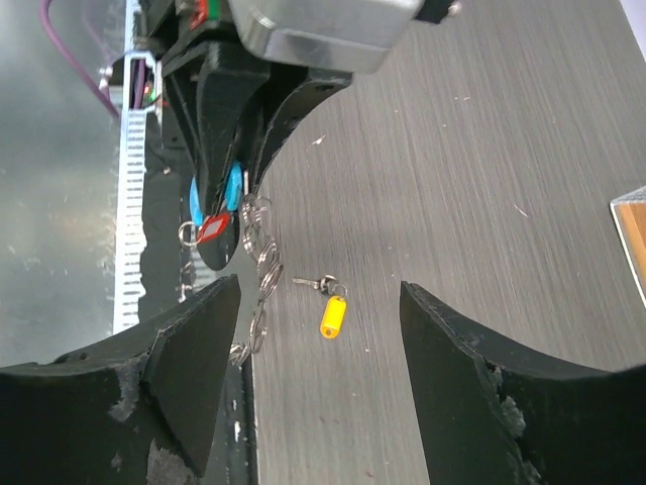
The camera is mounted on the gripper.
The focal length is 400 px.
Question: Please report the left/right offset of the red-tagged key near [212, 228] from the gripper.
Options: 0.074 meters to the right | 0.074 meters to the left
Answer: 0.074 meters to the left

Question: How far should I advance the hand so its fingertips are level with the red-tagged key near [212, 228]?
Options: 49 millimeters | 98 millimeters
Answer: 98 millimeters

